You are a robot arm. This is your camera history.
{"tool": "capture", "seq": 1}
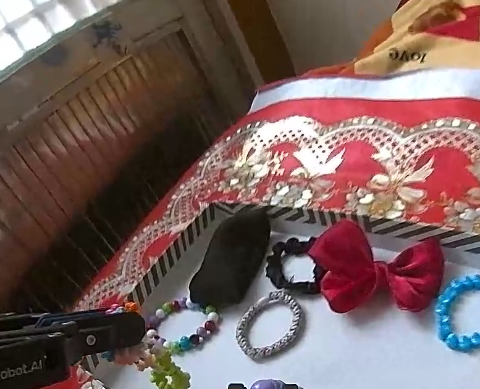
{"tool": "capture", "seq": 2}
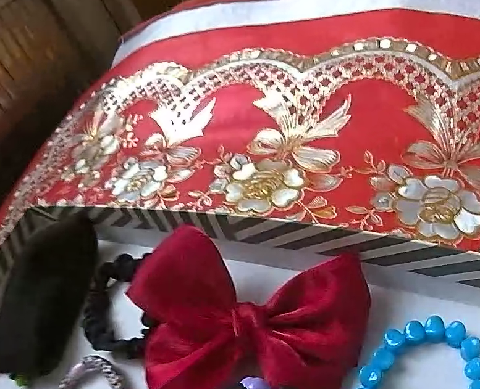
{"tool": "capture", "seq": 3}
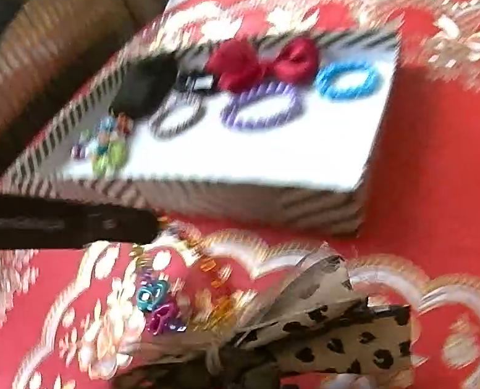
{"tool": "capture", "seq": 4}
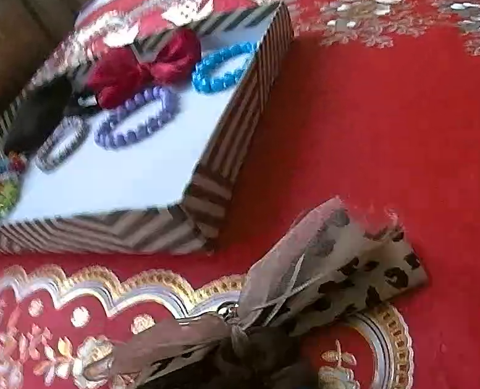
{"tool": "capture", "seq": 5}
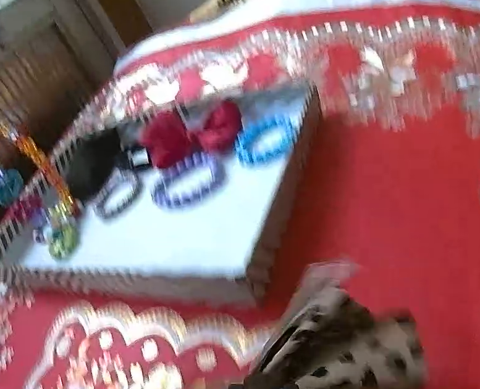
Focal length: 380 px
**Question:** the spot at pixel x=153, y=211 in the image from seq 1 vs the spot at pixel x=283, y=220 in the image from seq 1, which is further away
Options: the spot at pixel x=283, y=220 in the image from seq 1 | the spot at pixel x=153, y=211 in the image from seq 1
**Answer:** the spot at pixel x=153, y=211 in the image from seq 1

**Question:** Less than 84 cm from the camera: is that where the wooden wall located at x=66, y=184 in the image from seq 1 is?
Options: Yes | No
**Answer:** Yes

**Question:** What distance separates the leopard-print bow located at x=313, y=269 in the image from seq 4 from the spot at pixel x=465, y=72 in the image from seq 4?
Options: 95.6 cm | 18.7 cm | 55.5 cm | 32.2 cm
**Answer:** 18.7 cm

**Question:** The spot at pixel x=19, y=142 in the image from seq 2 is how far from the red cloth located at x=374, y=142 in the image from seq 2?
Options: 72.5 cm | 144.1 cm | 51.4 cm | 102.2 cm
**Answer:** 51.4 cm

